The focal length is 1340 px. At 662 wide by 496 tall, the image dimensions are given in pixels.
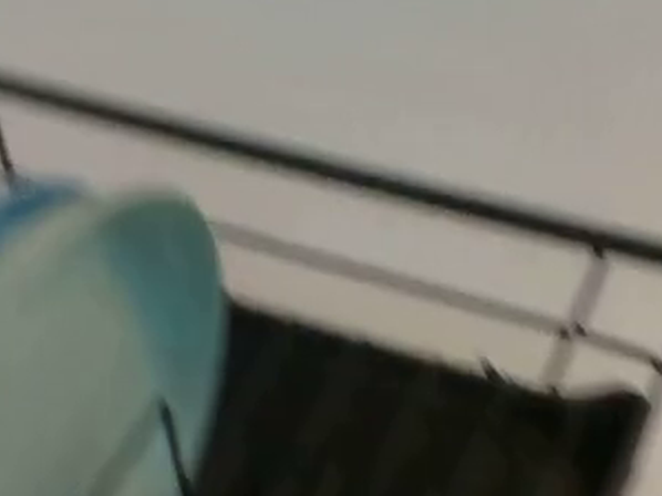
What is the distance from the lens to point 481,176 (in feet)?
1.90

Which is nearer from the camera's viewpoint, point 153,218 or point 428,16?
point 153,218

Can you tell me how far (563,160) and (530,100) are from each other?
0.04 meters

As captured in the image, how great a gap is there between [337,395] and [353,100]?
0.563 ft

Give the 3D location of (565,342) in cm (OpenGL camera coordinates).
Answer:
(9.0, -3.6, -51.8)

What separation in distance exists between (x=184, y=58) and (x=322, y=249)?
0.453 ft

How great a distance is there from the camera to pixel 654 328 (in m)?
0.52

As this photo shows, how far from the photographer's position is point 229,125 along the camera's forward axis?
1.994ft

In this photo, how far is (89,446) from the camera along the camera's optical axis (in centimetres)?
38.3

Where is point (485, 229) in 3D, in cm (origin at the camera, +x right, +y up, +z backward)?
(6.4, 0.8, -55.9)

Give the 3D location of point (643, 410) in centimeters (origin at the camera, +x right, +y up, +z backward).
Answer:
(11.1, -5.8, -48.0)

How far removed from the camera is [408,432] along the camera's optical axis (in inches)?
18.90

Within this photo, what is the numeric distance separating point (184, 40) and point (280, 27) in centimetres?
4.6

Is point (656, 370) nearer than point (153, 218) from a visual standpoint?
No

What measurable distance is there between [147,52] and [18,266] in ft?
1.12

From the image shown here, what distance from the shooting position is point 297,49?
638 millimetres

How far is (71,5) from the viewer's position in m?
0.67

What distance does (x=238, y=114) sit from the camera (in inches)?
24.11

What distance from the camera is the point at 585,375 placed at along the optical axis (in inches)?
19.99

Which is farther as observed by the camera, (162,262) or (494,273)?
(494,273)

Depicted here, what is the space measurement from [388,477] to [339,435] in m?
0.03
